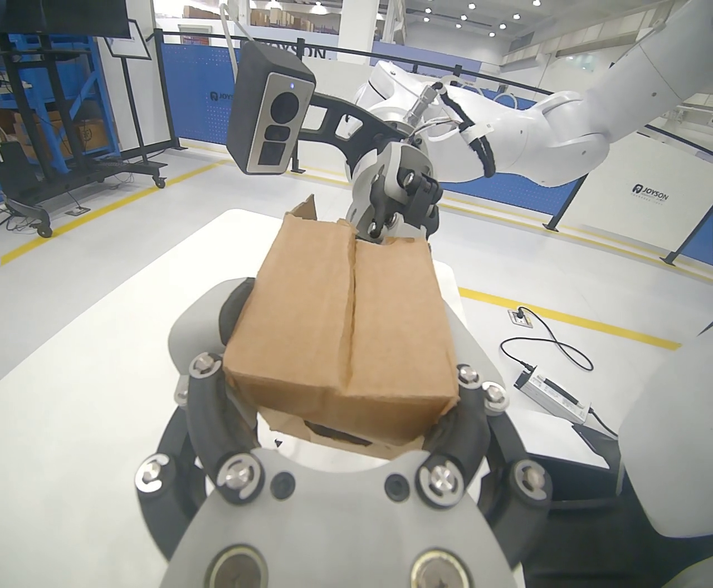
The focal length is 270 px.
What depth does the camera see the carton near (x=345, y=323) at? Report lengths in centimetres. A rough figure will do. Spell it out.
nine centimetres
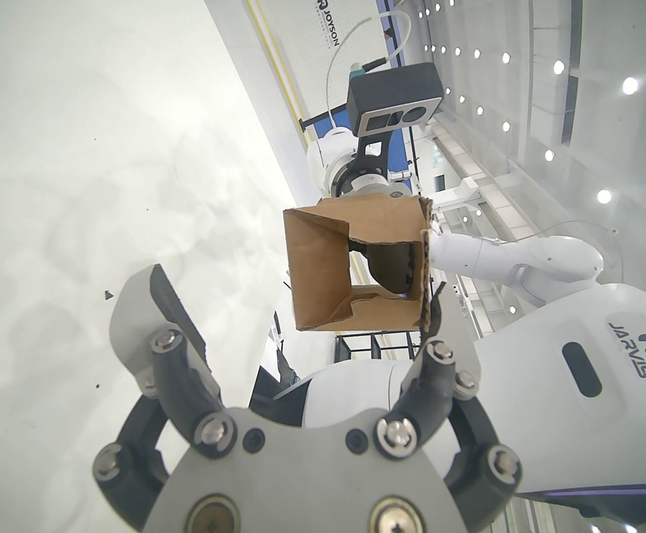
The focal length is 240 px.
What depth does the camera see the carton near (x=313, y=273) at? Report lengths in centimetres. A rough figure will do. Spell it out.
fifteen centimetres
